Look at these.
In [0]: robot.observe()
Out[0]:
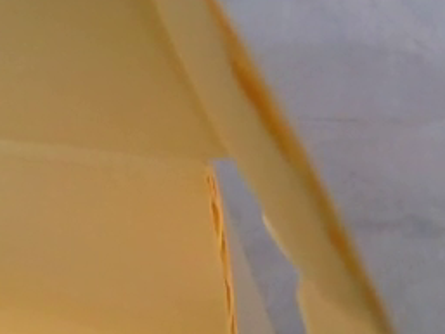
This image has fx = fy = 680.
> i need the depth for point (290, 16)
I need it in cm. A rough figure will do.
Roughly 27 cm from the viewpoint.
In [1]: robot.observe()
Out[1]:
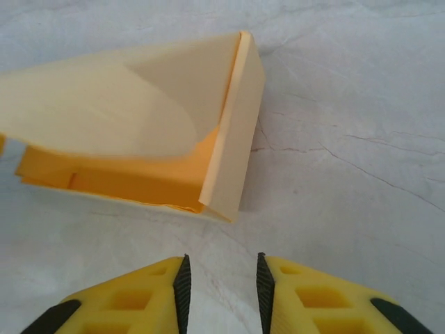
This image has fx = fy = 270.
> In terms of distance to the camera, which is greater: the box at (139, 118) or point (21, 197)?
The farther one is point (21, 197).
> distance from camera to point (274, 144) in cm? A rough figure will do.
Roughly 19 cm from the viewpoint.
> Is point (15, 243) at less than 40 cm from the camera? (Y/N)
Y.
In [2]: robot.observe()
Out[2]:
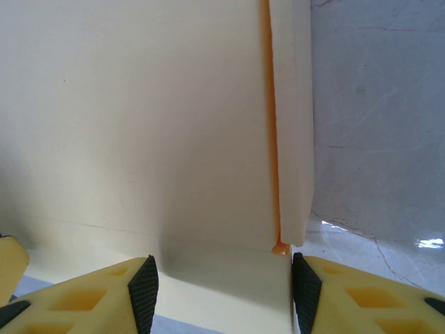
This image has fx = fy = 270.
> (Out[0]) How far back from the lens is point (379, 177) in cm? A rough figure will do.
I'd estimate 23 cm.
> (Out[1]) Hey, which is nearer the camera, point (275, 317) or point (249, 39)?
I'd say point (275, 317).
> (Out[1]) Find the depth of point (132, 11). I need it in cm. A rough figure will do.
It's roughly 28 cm from the lens.
